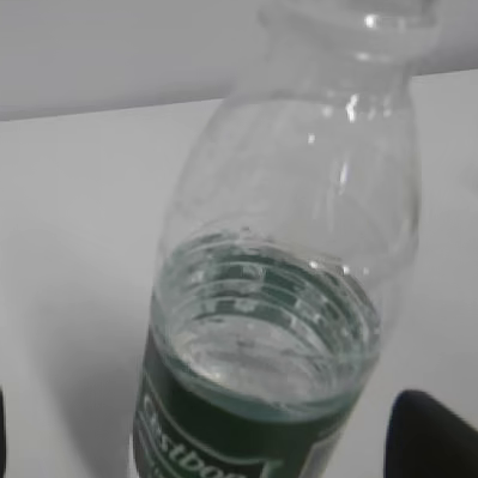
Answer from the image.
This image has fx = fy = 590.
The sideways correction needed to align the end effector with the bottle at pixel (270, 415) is 0.6 inches to the right.
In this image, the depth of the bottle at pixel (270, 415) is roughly 5.0 inches.
